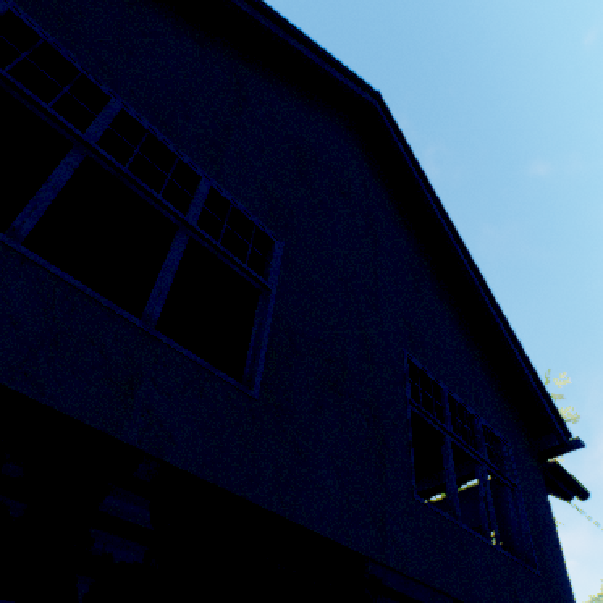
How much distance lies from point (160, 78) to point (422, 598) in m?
5.45

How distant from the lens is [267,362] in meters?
4.38

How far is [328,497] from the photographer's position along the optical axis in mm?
4084

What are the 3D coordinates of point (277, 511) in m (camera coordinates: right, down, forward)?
(-0.17, 1.52, 3.62)

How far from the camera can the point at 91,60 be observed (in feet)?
15.5

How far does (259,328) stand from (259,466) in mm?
1300

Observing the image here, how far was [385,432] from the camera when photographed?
5.20 m

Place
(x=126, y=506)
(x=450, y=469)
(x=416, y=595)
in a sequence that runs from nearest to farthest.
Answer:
(x=126, y=506) < (x=416, y=595) < (x=450, y=469)

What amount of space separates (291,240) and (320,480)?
2.68 m

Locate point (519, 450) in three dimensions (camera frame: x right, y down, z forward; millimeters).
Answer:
(3577, 2440, 7936)

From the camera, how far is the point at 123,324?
3519 mm

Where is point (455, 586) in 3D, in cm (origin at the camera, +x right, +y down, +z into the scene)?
(152, 282, 474)

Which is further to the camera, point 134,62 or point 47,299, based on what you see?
point 134,62

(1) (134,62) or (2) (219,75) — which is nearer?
(1) (134,62)

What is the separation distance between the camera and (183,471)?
3.25 metres

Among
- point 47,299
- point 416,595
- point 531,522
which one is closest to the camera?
point 47,299

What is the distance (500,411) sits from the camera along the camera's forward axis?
26.6 ft

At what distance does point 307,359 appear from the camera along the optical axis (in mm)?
4836

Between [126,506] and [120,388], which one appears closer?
[126,506]

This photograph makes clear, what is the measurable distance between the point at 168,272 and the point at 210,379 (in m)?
0.91

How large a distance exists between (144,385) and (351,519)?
2.05m

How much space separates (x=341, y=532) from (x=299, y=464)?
2.13ft

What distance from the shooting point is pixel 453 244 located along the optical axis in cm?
878
